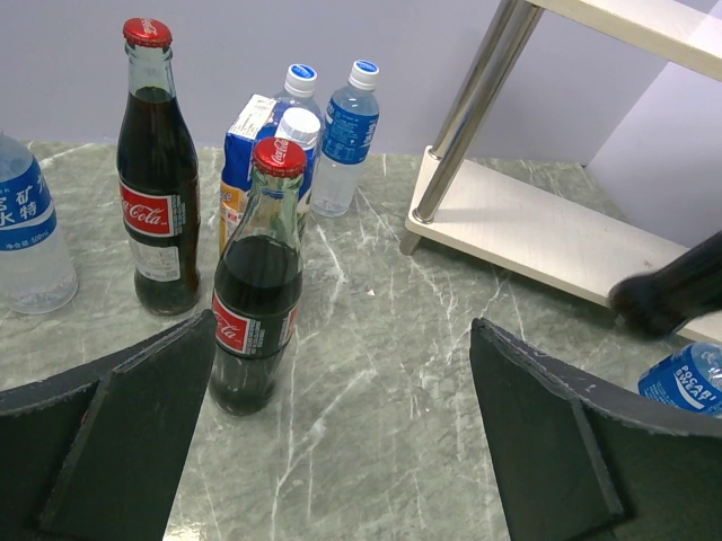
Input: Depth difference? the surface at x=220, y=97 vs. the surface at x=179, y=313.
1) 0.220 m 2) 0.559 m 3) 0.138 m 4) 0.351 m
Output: 3
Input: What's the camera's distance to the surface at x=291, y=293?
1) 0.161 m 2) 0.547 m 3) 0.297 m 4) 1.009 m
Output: 3
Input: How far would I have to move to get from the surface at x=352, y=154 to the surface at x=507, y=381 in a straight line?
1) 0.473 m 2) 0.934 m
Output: 1
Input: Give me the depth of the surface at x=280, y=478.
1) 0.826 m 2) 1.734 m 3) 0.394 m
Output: 3
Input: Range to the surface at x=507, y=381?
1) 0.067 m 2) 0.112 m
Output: 2
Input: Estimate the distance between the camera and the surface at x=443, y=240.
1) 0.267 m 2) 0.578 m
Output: 2
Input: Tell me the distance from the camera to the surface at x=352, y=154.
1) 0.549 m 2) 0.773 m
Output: 1
